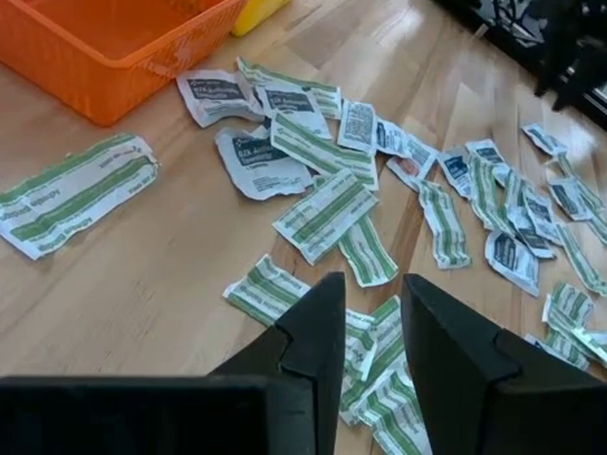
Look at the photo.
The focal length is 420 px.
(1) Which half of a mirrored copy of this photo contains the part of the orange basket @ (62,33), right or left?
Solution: right
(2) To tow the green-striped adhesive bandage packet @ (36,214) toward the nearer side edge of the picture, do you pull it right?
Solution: no
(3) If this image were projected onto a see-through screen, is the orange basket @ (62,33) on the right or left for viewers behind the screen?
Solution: right
